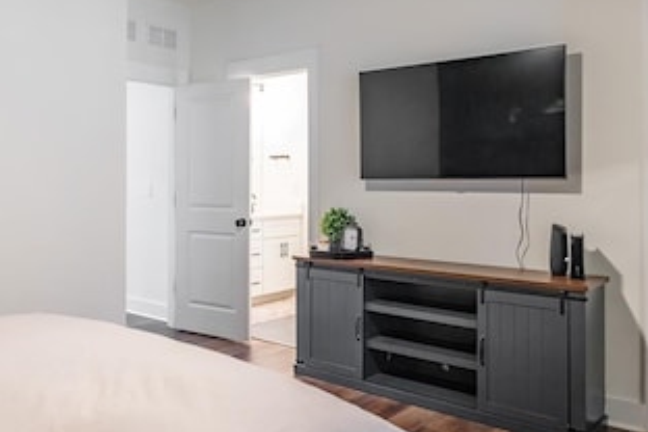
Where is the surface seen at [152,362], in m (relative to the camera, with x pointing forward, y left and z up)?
(1.70, 0.48, -0.41)

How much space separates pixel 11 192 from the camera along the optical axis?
330 cm

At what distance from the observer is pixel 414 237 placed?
157 inches

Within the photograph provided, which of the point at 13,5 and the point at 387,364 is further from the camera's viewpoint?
the point at 387,364

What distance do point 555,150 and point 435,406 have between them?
148 cm

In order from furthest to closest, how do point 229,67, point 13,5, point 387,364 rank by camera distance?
point 229,67 → point 387,364 → point 13,5

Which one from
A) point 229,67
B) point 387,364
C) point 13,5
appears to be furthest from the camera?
point 229,67

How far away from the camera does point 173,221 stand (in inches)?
198

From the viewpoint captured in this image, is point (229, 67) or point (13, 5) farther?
point (229, 67)

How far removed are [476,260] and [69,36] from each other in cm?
277

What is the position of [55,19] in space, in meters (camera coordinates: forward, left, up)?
(3.49, 1.62, 1.18)

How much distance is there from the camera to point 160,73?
15.8 ft

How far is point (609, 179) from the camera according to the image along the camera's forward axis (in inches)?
134

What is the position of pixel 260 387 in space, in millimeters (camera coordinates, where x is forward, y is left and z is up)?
(1576, 167, -427)

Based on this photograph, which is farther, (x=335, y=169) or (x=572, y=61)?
(x=335, y=169)

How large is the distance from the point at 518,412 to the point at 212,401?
2222mm

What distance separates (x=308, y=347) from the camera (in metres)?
3.98

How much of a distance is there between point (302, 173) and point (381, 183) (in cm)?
287

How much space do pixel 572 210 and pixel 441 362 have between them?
105 cm

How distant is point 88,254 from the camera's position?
372 centimetres

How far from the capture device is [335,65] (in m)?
4.25

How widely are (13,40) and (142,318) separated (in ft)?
9.29

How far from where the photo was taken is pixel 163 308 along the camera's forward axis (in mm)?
5317
